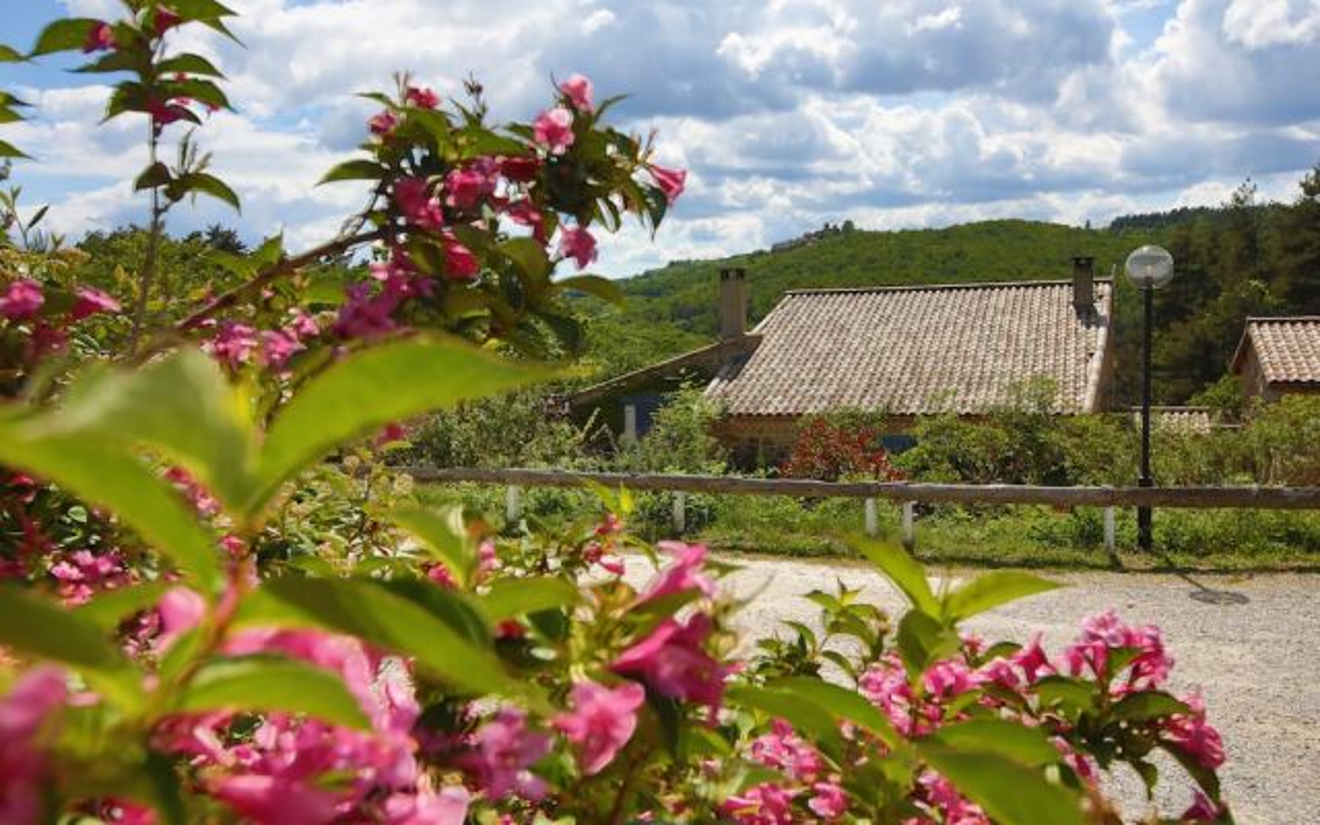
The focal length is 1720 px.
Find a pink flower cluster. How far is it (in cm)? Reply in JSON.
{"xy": [260, 343], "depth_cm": 128.1}
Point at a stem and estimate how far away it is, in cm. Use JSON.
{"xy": [149, 246], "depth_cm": 132.3}
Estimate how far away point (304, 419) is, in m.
0.97
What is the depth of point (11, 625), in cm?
95.2
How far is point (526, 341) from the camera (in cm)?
126.8
